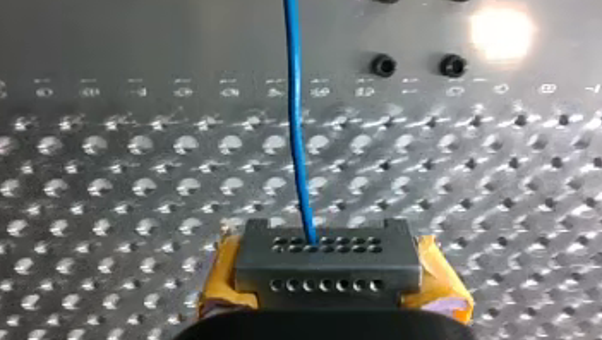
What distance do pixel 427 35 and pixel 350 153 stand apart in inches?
2.40

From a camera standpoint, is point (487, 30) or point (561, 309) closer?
point (487, 30)

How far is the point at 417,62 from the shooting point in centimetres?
22.3

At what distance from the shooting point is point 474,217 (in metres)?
0.246

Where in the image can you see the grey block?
(330, 258)

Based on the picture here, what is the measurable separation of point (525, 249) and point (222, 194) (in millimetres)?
151

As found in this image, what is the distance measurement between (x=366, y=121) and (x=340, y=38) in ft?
0.124

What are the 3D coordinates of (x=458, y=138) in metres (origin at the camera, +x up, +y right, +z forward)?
(0.014, 0.072, 0.234)

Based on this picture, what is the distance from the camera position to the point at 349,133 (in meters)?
0.234

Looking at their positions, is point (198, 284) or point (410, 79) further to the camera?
point (198, 284)

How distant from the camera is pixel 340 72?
22.5cm

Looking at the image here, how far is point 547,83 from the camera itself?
22.6cm

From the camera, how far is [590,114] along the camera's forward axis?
0.230m

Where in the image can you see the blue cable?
(295, 115)

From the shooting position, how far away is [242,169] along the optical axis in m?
0.239

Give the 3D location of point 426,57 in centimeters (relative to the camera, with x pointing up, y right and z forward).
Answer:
(4.9, 5.4, 22.3)

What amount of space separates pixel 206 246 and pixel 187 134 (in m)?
0.056

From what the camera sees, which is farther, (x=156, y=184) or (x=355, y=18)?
(x=156, y=184)

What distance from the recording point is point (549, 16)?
0.713 feet

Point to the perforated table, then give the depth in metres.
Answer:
(79, 184), 0.241 metres
